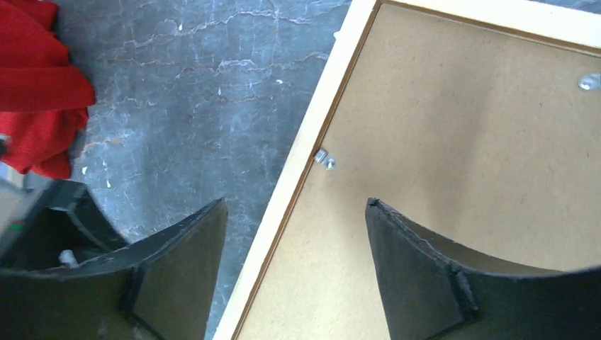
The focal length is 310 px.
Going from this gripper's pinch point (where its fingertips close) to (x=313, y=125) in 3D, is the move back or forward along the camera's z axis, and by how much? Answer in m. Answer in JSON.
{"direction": "forward", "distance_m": 0.057}

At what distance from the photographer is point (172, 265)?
0.087 metres

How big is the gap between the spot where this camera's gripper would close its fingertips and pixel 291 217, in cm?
7.8

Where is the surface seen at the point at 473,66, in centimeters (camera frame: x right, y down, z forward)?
(9.9, -6.0, 17.3)

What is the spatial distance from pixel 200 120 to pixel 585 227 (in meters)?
0.274

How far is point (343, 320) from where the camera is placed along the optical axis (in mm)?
210

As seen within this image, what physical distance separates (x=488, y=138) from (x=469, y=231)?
5.5cm

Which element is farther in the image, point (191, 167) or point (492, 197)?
point (191, 167)

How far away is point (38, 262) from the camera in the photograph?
166 mm

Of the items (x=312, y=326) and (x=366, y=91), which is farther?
(x=312, y=326)

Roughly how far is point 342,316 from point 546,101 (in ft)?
0.583

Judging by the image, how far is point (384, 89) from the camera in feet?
0.639

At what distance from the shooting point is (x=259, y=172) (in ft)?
0.816

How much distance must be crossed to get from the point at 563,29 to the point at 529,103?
37 millimetres

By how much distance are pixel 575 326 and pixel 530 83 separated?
16.3cm

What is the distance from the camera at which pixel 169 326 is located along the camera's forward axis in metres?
0.085

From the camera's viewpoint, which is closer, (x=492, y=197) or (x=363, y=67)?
(x=492, y=197)

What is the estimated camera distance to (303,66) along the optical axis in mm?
230

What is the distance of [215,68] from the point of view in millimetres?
266

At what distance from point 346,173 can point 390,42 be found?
88 mm

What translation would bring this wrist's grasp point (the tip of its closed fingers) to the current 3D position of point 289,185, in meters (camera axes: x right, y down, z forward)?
(-0.005, -0.006, 0.066)

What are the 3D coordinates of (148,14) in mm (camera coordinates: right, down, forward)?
(-149, -156, 301)

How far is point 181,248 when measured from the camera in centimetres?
9.3

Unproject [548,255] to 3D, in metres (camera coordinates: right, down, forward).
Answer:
(0.135, 0.046, 0.164)

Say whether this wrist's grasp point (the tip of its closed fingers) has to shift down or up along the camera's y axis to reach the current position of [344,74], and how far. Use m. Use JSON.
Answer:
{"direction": "up", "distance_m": 0.079}

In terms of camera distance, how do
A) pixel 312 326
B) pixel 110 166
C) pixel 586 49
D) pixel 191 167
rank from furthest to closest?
pixel 110 166
pixel 191 167
pixel 312 326
pixel 586 49

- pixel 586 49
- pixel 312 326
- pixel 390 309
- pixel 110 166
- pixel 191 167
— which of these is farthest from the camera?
pixel 110 166
